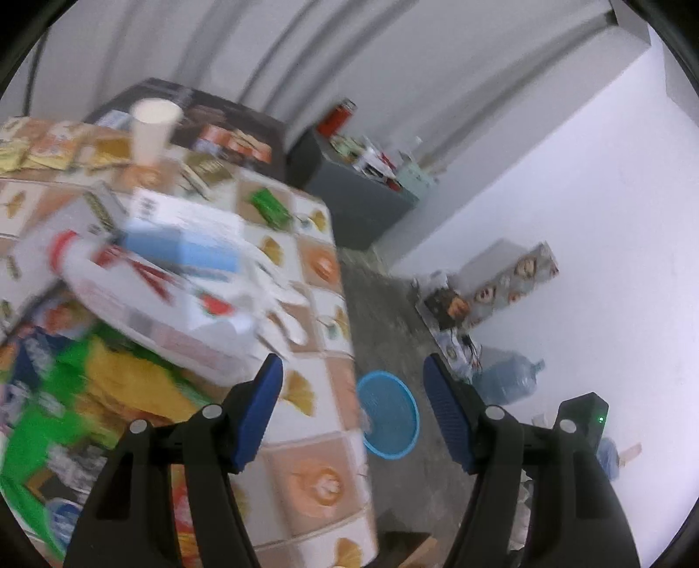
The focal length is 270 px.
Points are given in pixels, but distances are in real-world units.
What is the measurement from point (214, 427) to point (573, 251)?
5.840 feet

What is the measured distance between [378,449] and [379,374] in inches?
9.00

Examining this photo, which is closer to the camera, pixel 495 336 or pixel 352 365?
pixel 352 365

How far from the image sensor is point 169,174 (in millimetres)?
307

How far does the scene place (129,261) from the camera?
150 mm

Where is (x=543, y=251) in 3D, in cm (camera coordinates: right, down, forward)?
(104.8, -23.2, 116.9)

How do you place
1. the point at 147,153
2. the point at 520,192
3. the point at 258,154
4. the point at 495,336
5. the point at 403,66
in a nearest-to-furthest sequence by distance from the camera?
1. the point at 147,153
2. the point at 258,154
3. the point at 403,66
4. the point at 520,192
5. the point at 495,336

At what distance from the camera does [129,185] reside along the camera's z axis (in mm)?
252

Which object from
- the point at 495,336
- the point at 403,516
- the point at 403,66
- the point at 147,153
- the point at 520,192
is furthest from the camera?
the point at 495,336

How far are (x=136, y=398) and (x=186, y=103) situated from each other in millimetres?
776

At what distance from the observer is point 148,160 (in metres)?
0.28

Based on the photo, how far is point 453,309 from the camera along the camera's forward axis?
133.9 centimetres

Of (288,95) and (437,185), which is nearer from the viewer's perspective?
(288,95)

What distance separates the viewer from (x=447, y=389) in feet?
0.29

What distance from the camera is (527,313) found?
1373mm

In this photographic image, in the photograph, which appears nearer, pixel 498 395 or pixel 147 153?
pixel 147 153

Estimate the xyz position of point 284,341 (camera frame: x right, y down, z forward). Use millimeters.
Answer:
(-75, 55, 303)

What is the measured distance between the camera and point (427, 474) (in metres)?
0.90

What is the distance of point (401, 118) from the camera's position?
3.667ft

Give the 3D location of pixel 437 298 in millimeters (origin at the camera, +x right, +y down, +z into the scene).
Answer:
(466, 25, 1378)

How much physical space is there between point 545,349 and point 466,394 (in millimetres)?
1656

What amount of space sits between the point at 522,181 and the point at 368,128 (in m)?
0.83

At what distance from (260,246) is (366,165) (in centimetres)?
84.1
